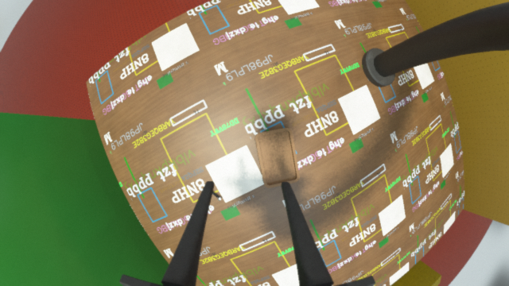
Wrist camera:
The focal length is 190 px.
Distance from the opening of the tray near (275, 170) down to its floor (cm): 0.8 centimetres
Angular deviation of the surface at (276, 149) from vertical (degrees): 90 deg
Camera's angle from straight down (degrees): 3 deg
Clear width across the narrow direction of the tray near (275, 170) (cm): 5.6 centimetres
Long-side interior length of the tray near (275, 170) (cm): 9.0 centimetres
